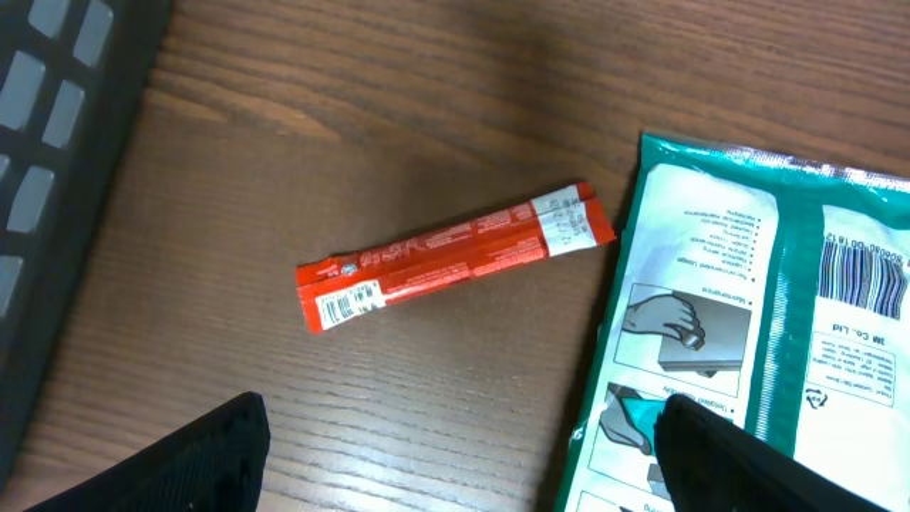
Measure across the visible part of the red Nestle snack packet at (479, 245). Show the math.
Actual size ≈ 15.7 cm
Edges: (301, 301), (601, 207)
Apparent size = √((601 - 301)² + (301 - 207)²) = 314 px
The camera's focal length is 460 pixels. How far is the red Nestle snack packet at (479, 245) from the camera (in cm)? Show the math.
Depth = focal length × actual size / apparent size = 460 × 15.7 / 314 = 23.0 cm
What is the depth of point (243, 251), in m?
0.234
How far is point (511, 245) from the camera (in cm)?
22.8
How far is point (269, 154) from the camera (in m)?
0.240
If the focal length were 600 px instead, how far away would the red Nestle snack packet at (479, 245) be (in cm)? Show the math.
Depth = focal length × actual size / apparent size = 600 × 15.7 / 314 = 30.0 cm
